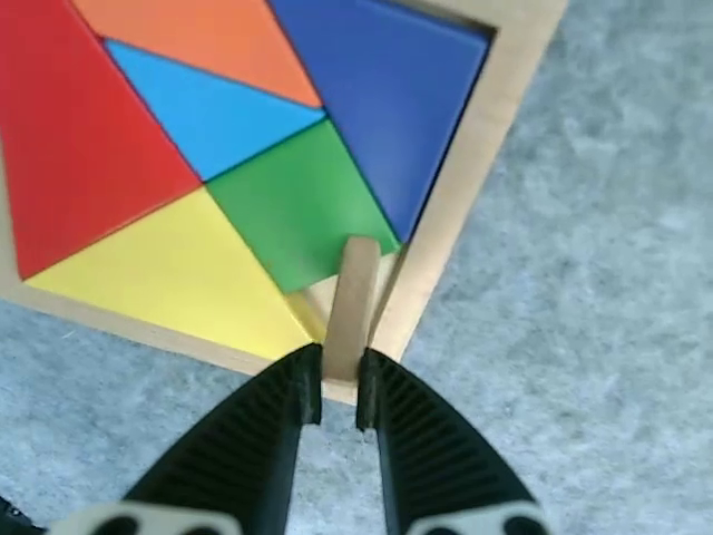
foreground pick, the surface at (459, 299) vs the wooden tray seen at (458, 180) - The wooden tray seen at (458, 180)
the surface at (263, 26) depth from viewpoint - 10.1 centimeters
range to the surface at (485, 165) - 11.2 centimeters
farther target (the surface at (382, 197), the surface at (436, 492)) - The surface at (382, 197)
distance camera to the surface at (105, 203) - 12.6 centimeters
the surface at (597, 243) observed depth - 12.7 centimeters
